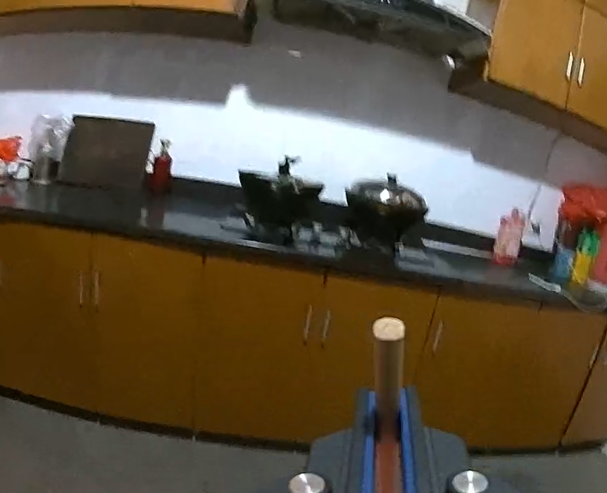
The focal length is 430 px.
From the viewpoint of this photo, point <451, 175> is 187 cm away.
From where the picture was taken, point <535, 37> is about 139 cm away.
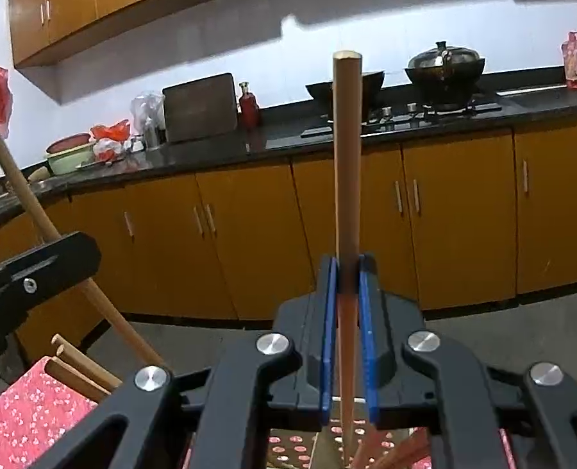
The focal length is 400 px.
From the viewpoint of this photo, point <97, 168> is 186 cm away.
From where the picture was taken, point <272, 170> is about 139 cm away.
